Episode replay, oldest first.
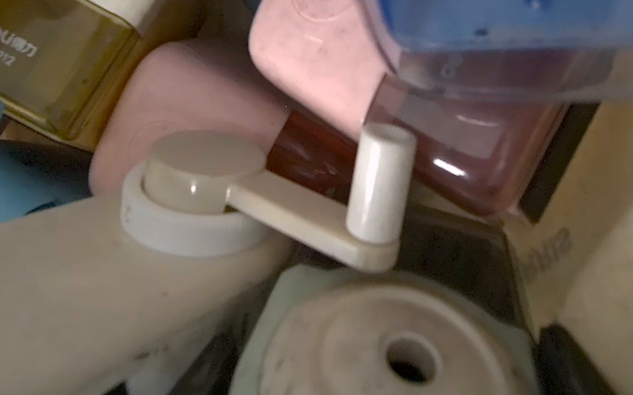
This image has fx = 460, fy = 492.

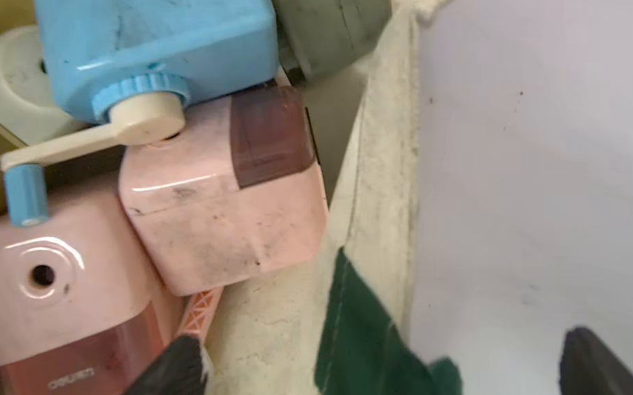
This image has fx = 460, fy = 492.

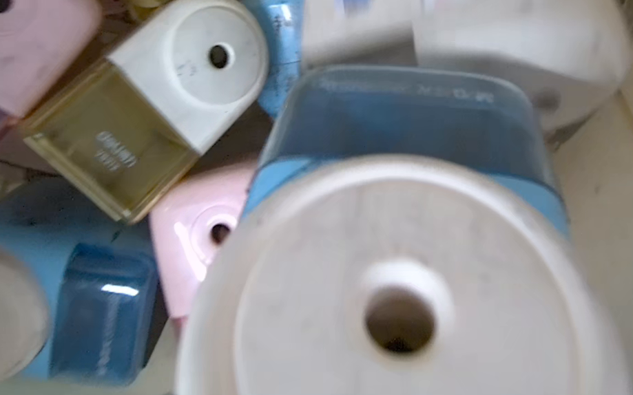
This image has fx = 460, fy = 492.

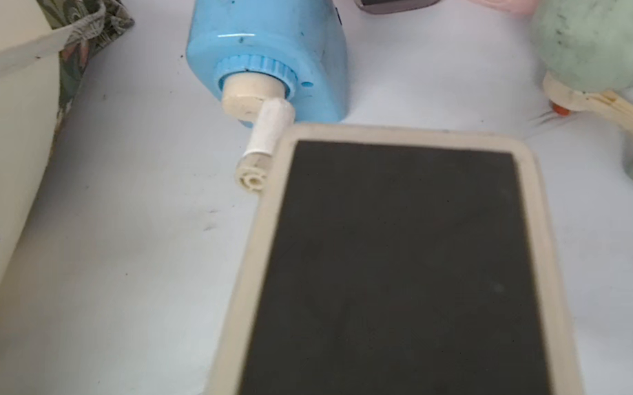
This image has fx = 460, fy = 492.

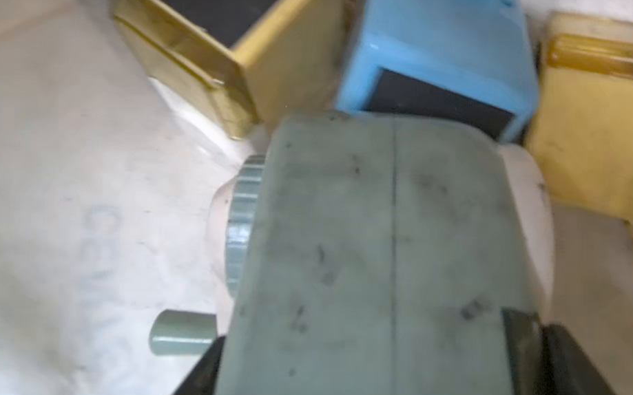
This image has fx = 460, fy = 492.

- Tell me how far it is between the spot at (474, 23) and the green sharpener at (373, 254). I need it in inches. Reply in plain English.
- That's roughly 3.5in.
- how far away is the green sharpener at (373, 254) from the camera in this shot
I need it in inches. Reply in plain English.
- Maybe 3.4in.
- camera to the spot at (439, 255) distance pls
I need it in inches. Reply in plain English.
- It's about 3.4in away.
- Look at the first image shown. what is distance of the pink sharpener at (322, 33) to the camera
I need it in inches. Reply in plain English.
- Depth: 4.2in.
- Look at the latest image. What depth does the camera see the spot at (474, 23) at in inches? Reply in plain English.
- About 5.4in from the camera.
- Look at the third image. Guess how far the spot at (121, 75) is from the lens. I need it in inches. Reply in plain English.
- I'd estimate 6.6in.
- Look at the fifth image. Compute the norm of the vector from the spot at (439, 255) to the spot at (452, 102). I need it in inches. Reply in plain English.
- 2.4in or so.
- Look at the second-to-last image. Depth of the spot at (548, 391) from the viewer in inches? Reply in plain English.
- 2.3in or so.
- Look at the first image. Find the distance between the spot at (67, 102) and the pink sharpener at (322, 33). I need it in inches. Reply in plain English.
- Approximately 3.1in.
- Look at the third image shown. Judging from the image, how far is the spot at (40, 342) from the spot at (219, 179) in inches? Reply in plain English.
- Somewhere around 3.4in.
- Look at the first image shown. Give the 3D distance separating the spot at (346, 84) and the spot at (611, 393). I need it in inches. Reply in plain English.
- I get 3.0in.
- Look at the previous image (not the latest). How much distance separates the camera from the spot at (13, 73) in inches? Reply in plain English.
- 8.1in.
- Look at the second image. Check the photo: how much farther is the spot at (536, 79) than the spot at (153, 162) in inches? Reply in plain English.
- Around 2.5in deeper.
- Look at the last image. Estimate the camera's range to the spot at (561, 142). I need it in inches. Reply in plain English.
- Roughly 6.0in.
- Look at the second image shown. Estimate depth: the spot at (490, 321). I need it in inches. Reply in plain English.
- Depth: 8.7in.
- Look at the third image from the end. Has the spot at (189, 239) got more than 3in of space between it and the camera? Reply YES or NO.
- YES
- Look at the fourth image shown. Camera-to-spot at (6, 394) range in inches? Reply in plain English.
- Its depth is about 10.1in.
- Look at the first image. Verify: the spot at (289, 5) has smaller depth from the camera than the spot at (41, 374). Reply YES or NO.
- NO
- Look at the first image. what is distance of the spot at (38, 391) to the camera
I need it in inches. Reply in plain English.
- 3.2in, roughly.
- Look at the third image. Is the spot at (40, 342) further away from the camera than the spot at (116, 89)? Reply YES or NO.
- YES
